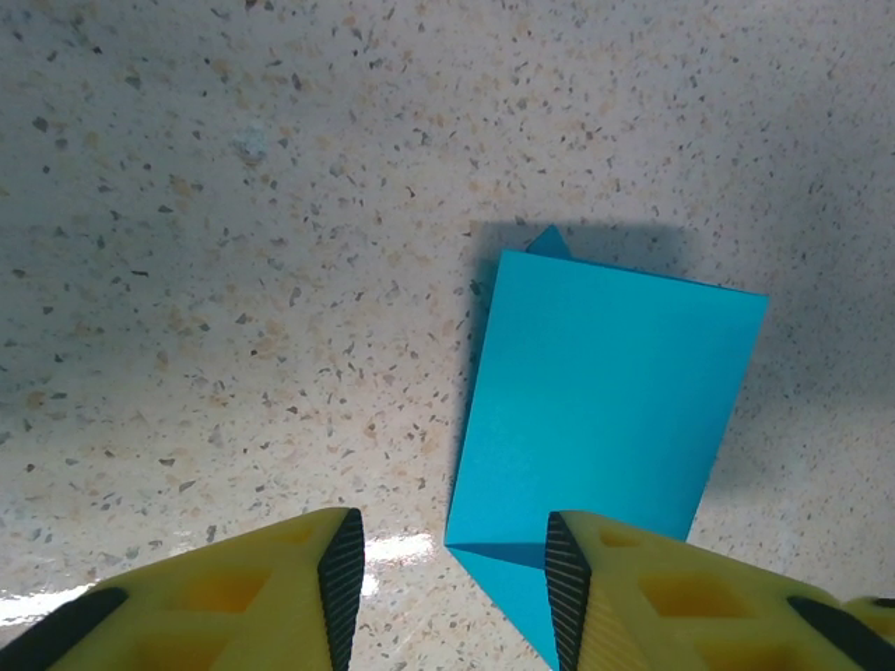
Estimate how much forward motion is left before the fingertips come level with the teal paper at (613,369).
8.3 cm.
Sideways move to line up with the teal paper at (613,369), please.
5.0 cm to the right.
